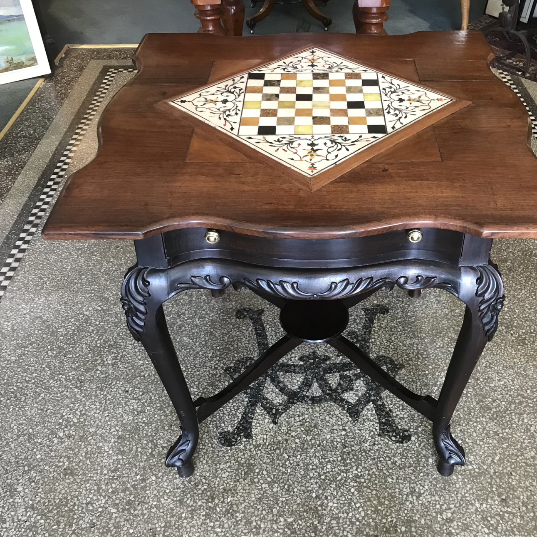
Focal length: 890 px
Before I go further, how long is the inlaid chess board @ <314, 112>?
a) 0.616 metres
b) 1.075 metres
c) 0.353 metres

a)

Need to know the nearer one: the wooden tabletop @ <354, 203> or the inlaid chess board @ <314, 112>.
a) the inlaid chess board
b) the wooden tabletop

b)

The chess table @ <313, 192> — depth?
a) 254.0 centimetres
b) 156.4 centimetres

b)

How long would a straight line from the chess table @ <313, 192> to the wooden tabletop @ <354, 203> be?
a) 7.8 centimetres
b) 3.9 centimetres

a)

